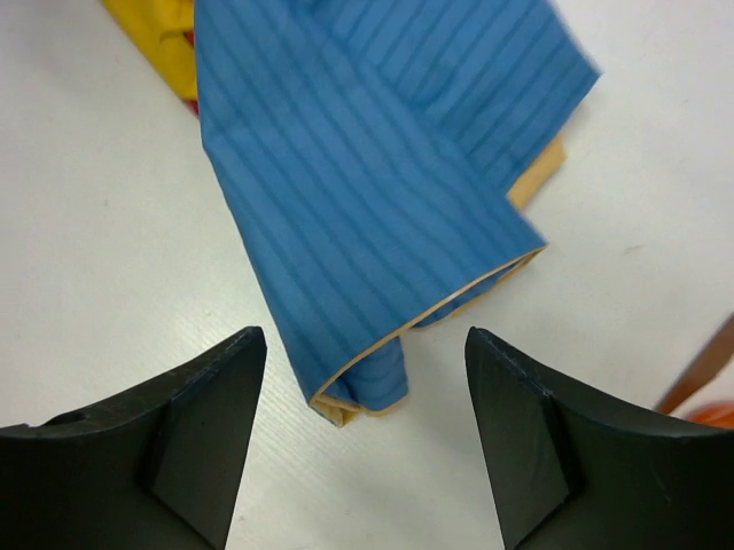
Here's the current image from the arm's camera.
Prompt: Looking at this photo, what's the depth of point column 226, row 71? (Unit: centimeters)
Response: Maybe 21.8 cm.

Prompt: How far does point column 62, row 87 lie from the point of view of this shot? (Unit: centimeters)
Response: The camera is 27.5 cm from point column 62, row 87.

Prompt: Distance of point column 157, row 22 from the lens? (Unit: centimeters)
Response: Maybe 25.1 cm.

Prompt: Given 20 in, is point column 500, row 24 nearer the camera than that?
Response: Yes.

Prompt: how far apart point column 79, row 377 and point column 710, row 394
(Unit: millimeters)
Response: That's roughly 351 mm.

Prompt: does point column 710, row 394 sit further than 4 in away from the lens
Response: Yes.

